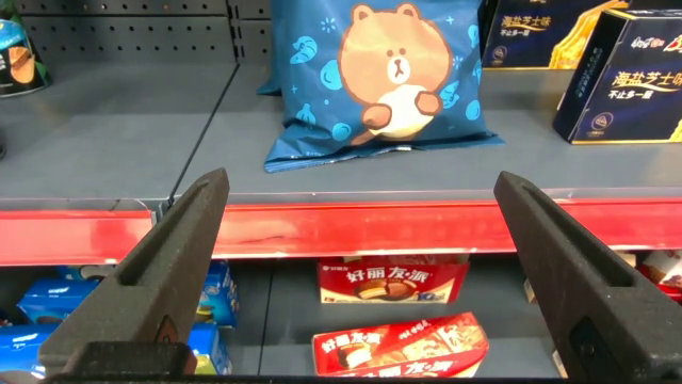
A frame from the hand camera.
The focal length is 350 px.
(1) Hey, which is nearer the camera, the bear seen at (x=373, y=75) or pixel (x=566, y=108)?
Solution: The bear seen at (x=373, y=75)
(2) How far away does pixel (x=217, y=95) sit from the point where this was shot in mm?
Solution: Around 386 millimeters
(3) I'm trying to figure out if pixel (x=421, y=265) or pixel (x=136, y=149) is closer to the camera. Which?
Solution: Pixel (x=136, y=149)
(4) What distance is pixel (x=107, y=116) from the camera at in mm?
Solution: Around 346 millimeters
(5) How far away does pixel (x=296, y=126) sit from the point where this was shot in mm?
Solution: Around 278 millimeters
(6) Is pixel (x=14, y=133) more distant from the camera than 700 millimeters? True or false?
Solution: False
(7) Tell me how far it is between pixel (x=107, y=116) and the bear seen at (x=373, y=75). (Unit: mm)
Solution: Around 276 millimeters
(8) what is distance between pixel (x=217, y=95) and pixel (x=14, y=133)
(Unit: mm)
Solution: Around 188 millimeters
